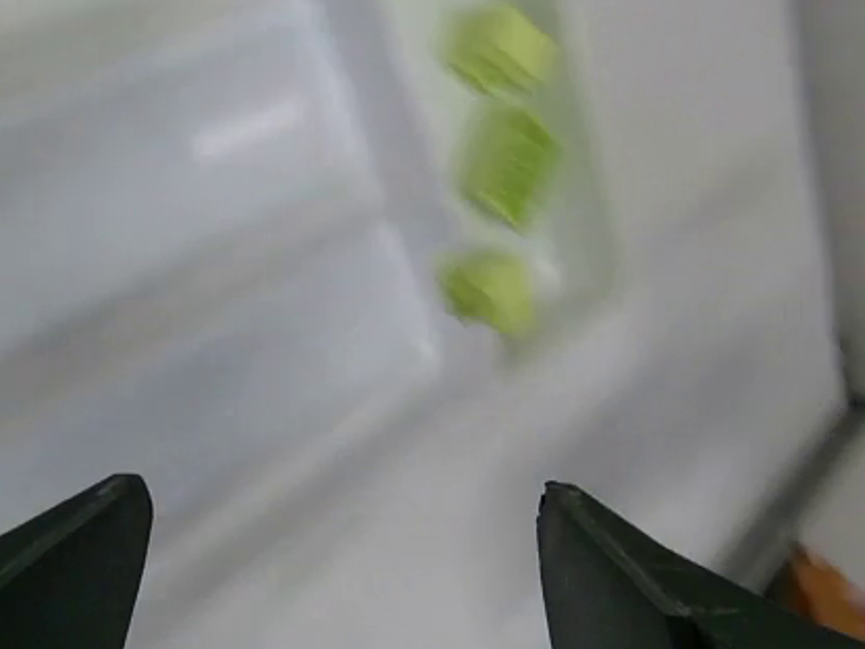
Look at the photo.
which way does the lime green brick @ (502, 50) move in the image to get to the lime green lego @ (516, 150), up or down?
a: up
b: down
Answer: b
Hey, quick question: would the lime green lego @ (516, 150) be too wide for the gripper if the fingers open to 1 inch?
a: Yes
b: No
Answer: a
